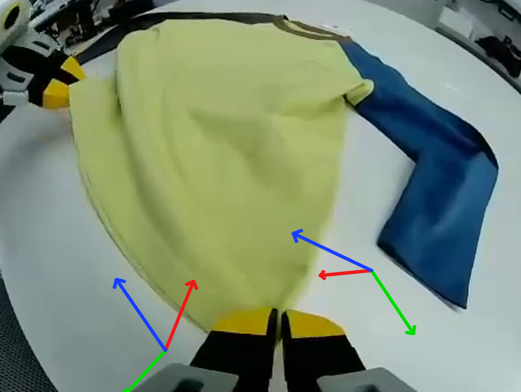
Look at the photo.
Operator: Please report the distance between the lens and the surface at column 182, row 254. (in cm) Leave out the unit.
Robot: 12.8
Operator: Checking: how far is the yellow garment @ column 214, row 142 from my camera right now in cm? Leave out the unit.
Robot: 17.2
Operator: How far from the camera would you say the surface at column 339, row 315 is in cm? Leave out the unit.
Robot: 11.4
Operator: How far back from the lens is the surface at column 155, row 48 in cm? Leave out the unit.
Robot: 22.6
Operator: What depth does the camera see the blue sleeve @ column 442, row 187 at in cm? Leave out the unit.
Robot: 14.7
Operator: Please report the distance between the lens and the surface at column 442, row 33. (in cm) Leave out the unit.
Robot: 118.1
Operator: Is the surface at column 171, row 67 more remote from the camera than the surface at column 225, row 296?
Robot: yes
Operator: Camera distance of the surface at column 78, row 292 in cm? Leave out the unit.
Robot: 11.2
